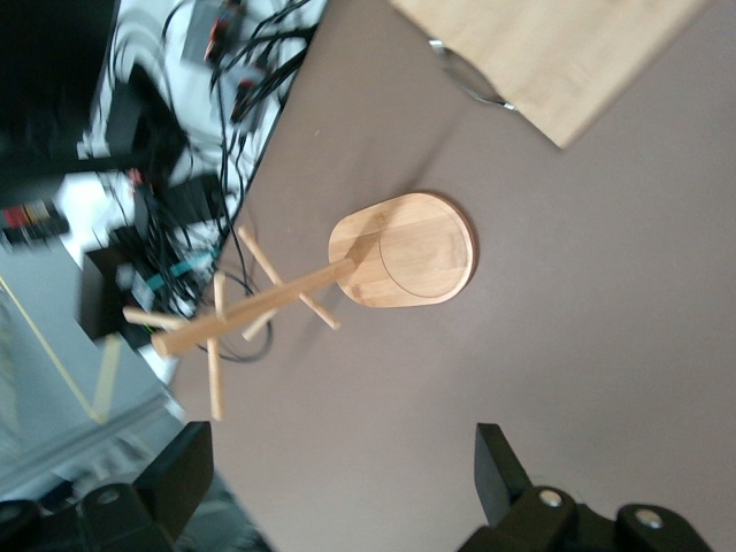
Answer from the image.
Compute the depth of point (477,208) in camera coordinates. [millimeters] 494 millimeters
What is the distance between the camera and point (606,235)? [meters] 0.427 meters
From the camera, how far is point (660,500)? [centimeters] 46.9 centimeters
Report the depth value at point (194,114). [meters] 0.744 meters
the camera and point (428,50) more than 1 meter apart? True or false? false
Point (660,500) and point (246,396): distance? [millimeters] 694 millimeters
